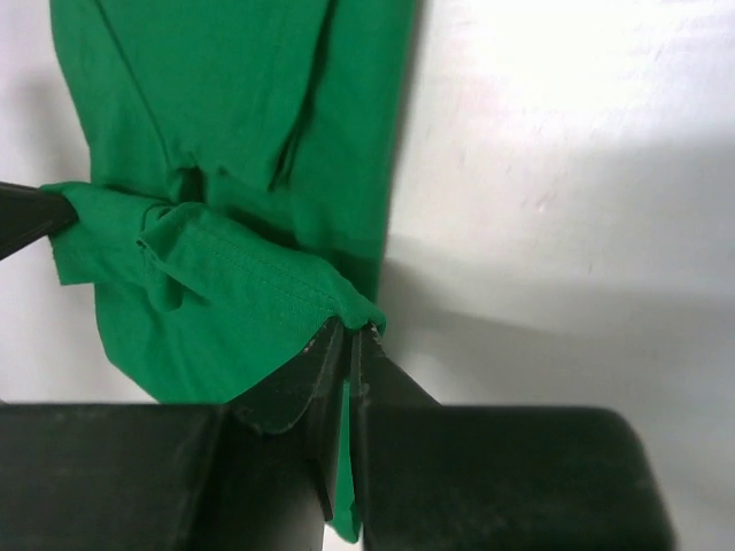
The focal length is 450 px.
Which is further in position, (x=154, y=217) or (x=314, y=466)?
(x=154, y=217)

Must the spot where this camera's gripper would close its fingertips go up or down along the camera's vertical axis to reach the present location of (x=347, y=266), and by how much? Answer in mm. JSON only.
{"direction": "up", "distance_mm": 23}

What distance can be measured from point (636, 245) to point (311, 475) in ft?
0.353

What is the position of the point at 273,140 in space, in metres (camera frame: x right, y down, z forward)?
(-0.038, -0.057, 0.179)

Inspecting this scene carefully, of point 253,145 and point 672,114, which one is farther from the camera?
point 253,145

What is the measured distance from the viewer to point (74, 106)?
0.888ft

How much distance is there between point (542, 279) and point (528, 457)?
0.394ft

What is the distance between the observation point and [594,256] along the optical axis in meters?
0.133

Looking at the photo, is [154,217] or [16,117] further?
[16,117]

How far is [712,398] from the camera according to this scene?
0.127 metres

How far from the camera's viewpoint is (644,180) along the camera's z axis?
0.119 m

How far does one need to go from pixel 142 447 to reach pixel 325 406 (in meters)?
0.064

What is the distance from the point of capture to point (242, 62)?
17.7 cm

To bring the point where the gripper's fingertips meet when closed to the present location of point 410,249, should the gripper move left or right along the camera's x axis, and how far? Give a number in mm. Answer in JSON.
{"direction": "right", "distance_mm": 22}

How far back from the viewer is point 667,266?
123 mm

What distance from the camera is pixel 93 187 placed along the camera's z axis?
260mm

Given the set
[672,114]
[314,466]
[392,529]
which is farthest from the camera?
[672,114]

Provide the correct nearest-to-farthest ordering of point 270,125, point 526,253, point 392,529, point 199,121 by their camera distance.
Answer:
1. point 392,529
2. point 526,253
3. point 270,125
4. point 199,121

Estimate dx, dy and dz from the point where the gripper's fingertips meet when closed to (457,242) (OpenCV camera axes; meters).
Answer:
(0.037, -0.030, 0.007)

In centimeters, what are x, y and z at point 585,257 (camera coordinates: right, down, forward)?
(6.5, -0.7, 13.4)

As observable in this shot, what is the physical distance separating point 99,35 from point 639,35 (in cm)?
24.3

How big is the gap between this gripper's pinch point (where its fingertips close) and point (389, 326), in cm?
4.0

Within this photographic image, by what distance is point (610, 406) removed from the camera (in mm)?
144

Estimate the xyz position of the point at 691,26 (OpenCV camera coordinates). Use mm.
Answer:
(76, -60, 104)

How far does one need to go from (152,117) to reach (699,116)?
0.224m

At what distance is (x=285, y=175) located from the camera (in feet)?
0.608
